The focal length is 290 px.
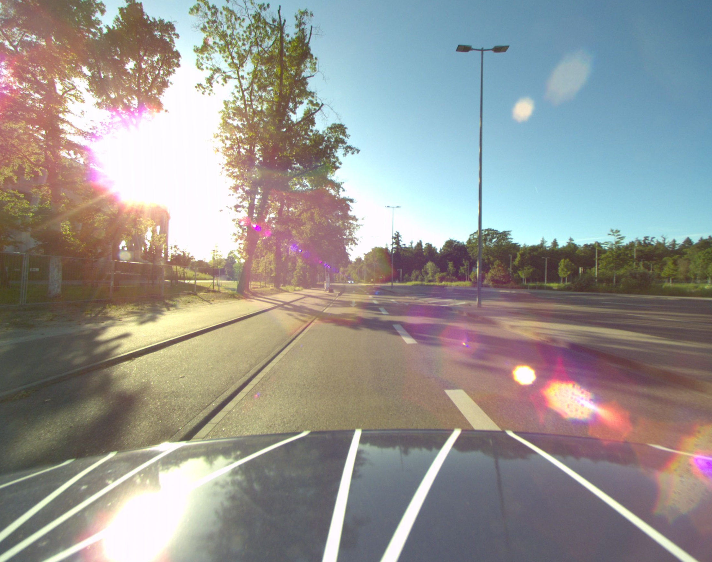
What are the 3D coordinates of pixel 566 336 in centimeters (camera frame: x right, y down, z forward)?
(525, 138, 726)

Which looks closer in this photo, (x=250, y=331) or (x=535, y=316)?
(x=250, y=331)

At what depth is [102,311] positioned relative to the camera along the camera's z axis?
11.6m

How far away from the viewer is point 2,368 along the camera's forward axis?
4.83 meters

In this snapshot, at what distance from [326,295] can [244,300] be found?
9.45 meters

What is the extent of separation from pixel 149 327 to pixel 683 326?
53.6 ft

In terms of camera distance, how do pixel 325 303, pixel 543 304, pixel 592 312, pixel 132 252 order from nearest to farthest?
1. pixel 592 312
2. pixel 543 304
3. pixel 325 303
4. pixel 132 252

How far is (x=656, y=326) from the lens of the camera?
9320 millimetres

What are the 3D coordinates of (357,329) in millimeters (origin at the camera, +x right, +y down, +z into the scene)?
(34, 1624, 9791)

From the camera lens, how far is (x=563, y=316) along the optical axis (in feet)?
39.1

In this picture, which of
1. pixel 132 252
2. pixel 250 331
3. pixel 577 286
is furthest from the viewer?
pixel 132 252

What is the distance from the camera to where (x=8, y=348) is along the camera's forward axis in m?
6.05

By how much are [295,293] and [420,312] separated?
16.7 meters

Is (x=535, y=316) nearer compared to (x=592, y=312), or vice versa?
(x=535, y=316)

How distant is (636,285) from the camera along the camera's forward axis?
26.3m

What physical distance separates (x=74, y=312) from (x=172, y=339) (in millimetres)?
6843

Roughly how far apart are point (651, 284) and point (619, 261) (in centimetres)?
349

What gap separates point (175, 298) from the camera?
59.8 ft

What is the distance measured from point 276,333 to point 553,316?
10785 mm

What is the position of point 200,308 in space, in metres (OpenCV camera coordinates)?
(-7.42, 1.29, 14.04)

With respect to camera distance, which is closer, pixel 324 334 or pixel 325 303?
pixel 324 334

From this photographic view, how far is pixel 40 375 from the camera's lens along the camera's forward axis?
4.60 metres

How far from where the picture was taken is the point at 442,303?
1802 centimetres
